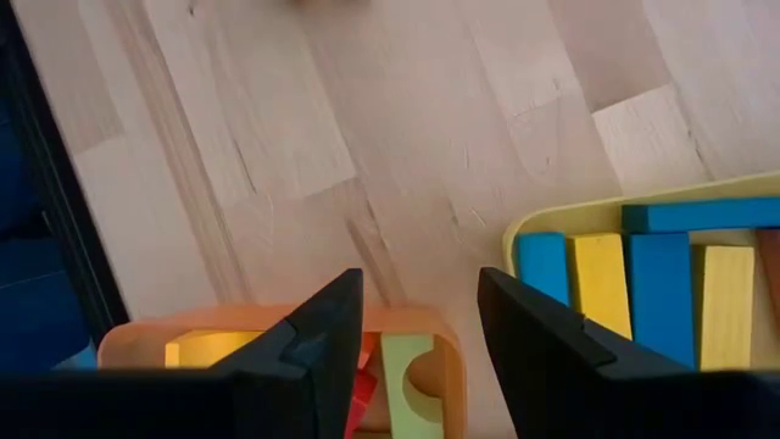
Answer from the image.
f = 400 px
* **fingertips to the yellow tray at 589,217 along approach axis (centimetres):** 11.9
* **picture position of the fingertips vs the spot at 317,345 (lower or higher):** higher
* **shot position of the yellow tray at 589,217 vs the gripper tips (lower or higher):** higher
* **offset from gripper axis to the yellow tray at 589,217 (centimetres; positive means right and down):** (+10.6, +2.5)
